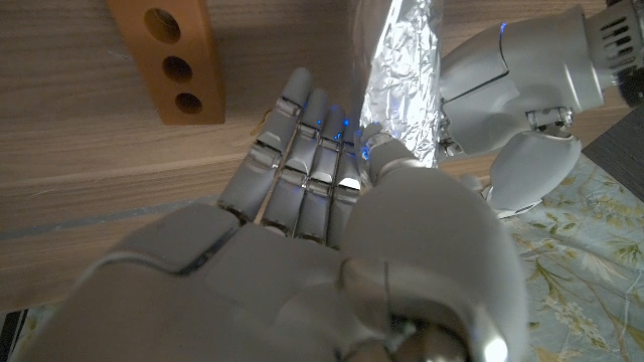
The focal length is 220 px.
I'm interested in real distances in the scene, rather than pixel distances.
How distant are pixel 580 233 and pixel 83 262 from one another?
1176mm

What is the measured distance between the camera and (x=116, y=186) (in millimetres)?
293

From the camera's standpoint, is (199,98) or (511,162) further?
(199,98)

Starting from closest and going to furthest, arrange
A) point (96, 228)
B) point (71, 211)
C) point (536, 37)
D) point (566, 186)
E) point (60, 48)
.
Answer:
point (536, 37) → point (60, 48) → point (71, 211) → point (96, 228) → point (566, 186)

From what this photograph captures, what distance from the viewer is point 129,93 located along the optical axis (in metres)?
0.21

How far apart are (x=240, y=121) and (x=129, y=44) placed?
0.12m

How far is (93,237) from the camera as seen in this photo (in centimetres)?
35.5

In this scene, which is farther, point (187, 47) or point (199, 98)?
point (199, 98)

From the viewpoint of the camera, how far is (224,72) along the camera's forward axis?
0.22 metres

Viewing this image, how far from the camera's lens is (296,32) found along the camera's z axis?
0.21 metres

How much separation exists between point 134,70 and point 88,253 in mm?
357

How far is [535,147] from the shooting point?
0.16 m

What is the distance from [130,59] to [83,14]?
0.03m

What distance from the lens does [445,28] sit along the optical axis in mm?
245

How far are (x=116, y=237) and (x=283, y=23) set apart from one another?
41.1 cm

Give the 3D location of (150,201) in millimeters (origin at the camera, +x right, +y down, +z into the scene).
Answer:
(-258, 17, 328)

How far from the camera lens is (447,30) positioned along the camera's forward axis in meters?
0.25

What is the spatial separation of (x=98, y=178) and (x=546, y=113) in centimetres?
45.8

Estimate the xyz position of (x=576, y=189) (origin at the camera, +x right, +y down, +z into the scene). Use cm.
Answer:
(73.6, 0.2, 65.9)

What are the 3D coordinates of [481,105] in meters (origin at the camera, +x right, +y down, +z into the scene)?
(0.126, -0.063, 0.182)

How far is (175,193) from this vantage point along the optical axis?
32.9 cm

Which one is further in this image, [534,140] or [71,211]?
[71,211]

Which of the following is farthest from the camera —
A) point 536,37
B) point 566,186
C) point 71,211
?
point 566,186
